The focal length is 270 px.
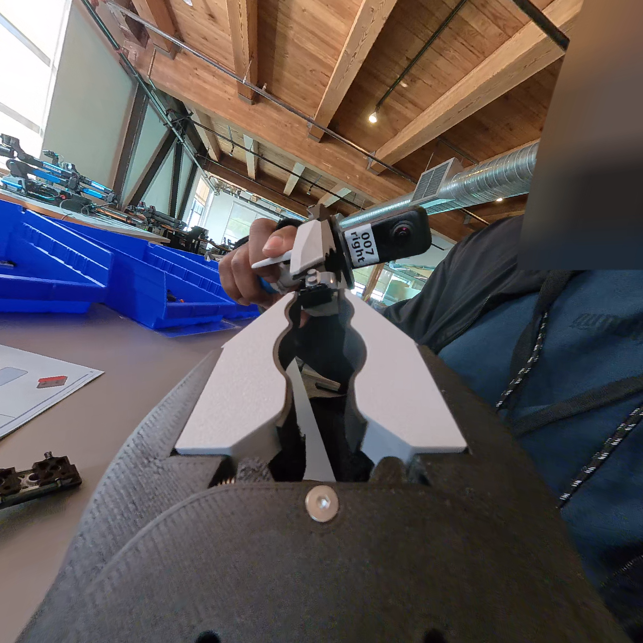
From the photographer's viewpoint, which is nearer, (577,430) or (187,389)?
(187,389)

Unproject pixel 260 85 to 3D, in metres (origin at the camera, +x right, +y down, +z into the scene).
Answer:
(-0.962, -3.709, 4.247)

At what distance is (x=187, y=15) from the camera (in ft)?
11.491

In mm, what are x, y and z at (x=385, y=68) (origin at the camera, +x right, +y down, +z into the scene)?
(729, -2874, 3068)

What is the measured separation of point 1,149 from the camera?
1.652 m

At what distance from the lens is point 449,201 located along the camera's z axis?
344.7cm

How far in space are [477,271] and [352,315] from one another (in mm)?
334

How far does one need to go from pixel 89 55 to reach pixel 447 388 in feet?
18.451

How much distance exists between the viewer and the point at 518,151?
2449mm

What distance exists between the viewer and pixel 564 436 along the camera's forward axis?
0.206m

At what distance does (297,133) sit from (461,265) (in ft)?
17.293

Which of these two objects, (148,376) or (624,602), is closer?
(624,602)

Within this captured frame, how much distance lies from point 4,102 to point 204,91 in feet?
8.192

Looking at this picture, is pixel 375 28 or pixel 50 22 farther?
pixel 50 22

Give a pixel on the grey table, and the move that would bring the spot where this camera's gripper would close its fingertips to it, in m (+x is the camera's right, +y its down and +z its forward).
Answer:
(132, 365), offset (-0.236, 0.071, 0.184)

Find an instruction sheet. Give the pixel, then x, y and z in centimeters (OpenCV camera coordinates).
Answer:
[38, 386], at (-25.9, 5.9, 24.7)

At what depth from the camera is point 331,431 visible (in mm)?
383

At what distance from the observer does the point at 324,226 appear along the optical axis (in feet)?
0.647

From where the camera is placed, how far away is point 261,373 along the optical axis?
84mm
